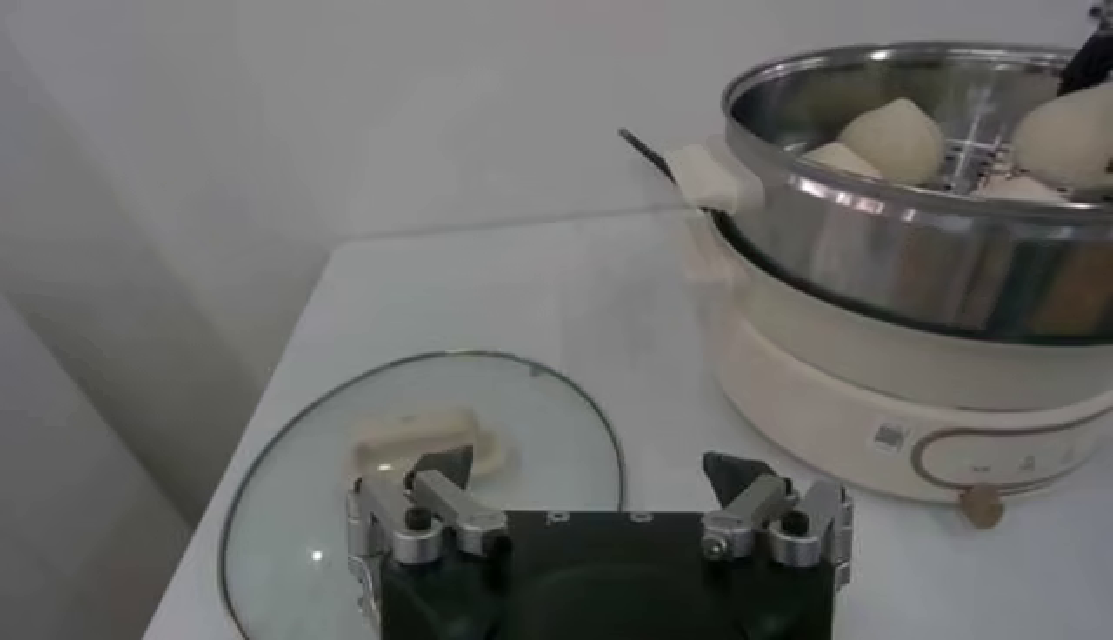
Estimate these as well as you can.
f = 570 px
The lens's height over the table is 0.36 m.
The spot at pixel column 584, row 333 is 0.00 m above the table.
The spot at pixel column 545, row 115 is 0.13 m above the table.
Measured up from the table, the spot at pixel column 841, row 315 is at 0.14 m.
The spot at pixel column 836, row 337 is 0.12 m above the table.
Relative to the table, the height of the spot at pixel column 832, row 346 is 0.11 m.
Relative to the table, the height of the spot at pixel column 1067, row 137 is 0.21 m.
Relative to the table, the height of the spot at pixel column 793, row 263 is 0.16 m.
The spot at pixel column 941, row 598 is 0.00 m above the table.
